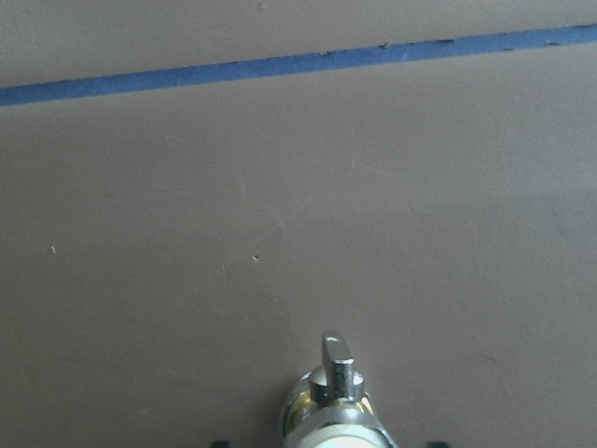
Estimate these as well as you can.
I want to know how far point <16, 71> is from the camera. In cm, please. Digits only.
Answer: 22.5
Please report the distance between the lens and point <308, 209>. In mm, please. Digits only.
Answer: 220
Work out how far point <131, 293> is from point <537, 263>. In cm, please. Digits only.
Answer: 20.4
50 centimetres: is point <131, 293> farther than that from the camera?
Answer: no
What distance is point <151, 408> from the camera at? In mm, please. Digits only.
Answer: 212
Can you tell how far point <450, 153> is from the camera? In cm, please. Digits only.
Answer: 22.3
